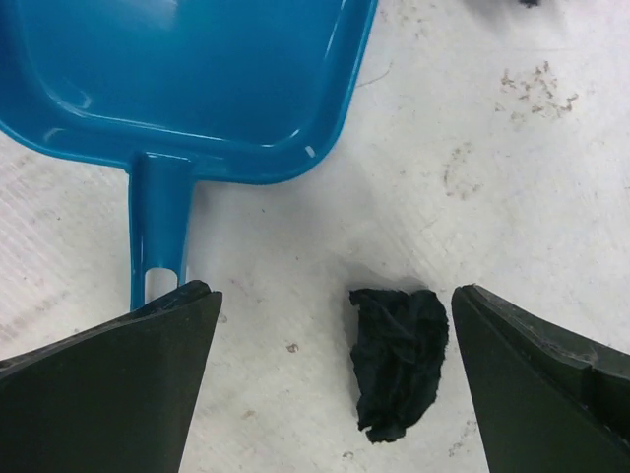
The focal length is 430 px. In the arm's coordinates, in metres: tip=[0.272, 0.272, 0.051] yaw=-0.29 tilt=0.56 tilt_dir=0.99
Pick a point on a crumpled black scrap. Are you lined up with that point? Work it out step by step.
Crumpled black scrap: at (400, 360)
Going straight down, the gripper lands at: (317, 246)
Error right in the picture ≈ 0.038 m
Error up in the picture ≈ -0.057 m
Picture right, in the arm's axes = (cos(yaw), sin(yaw)) = (cos(-0.29), sin(-0.29)) = (0.958, -0.286)
Picture up, in the arm's axes = (-sin(yaw), cos(yaw)) = (0.286, 0.958)
Move = error right × picture right + error up × picture up = 0.038 × (0.958, -0.286) + (-0.057) × (0.286, 0.958) = (0.020, -0.065) m
Goal = tip + move = (0.272, 0.272) + (0.020, -0.065) = (0.292, 0.207) m
Length of the move = √(0.020² + (-0.065)²) = 0.068 m
Lined up (within 0.02 m)? 0.068 ≥ 0.02, so no
